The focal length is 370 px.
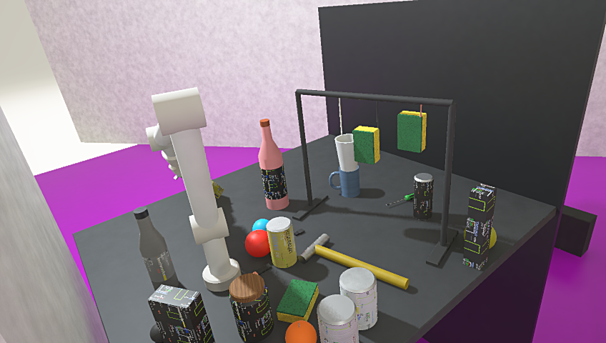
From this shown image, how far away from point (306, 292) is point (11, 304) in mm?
584

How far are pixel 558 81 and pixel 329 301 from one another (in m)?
0.82

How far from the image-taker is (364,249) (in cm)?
99.4

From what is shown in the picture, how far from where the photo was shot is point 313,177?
4.636 ft

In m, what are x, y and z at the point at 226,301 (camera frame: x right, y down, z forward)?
(-0.183, 0.310, 0.876)

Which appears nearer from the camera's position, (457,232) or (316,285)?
(316,285)

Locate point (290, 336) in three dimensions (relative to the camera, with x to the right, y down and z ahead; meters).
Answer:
(-0.024, 0.316, 0.708)

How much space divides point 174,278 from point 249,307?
308 millimetres

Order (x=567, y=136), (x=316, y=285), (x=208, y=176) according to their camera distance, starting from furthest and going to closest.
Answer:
(x=567, y=136)
(x=316, y=285)
(x=208, y=176)

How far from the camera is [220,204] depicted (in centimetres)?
130.2

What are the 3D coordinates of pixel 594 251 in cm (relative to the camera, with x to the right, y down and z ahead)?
(172.7, 47.7, 218.6)

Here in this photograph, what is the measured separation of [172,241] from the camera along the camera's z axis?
3.697 feet

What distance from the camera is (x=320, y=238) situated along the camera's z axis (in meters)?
1.02

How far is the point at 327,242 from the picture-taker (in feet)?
3.37

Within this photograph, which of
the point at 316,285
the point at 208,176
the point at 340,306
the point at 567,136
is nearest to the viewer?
the point at 340,306

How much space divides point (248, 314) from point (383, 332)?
27.7 centimetres

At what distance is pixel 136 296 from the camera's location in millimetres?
926

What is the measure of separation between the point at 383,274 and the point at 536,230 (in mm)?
485

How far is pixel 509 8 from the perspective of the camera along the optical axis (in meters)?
0.99

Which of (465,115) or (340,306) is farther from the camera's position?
(465,115)

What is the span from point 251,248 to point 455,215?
602 millimetres

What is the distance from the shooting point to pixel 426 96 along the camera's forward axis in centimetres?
129.4
